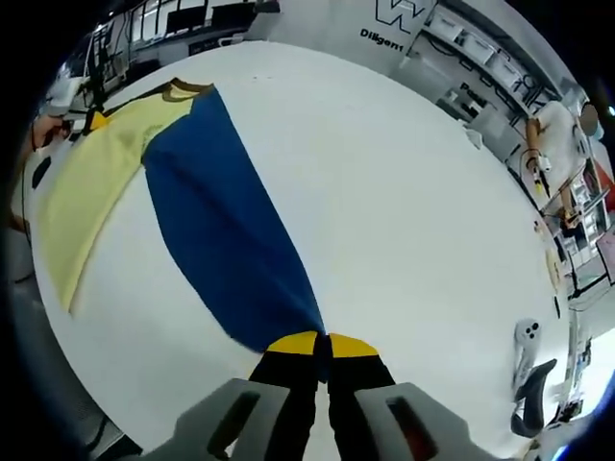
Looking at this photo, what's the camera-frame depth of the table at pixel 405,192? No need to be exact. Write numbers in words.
Twenty-six centimetres
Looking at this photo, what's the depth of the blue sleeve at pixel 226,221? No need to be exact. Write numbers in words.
Sixteen centimetres
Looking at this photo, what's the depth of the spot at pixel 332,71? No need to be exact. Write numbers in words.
Forty-six centimetres
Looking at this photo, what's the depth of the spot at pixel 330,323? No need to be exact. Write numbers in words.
Sixteen centimetres
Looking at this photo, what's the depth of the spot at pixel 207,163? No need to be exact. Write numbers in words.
Eighteen centimetres
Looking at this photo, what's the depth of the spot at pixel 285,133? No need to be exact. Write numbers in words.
Twenty-five centimetres
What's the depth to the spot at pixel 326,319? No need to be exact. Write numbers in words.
Sixteen centimetres
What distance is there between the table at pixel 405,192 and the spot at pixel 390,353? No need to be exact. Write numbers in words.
Twenty centimetres
